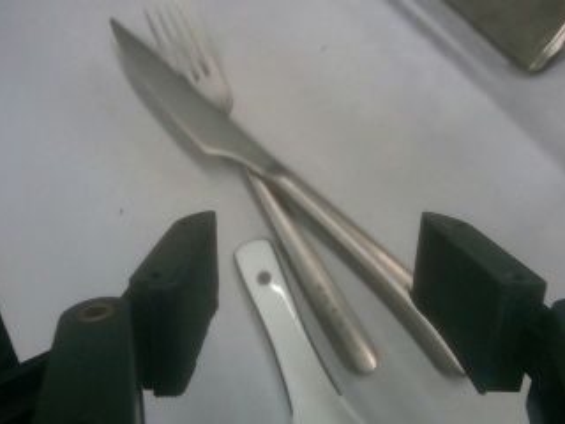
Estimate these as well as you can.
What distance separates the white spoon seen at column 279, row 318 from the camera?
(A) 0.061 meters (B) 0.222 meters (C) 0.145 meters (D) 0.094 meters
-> (C) 0.145 meters
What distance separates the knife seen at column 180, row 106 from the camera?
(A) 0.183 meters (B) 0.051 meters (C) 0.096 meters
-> (A) 0.183 meters
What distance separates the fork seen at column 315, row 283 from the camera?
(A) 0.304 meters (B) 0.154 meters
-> (B) 0.154 meters
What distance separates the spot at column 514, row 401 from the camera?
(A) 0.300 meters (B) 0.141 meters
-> (B) 0.141 meters
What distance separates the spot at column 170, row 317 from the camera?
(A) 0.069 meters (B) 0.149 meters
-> (A) 0.069 meters
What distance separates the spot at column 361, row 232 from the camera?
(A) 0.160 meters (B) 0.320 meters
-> (A) 0.160 meters
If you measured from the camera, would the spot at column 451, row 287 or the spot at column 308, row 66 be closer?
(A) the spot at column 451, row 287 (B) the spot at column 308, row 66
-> (A) the spot at column 451, row 287
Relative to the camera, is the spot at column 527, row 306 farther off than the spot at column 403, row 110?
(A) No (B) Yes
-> (A) No
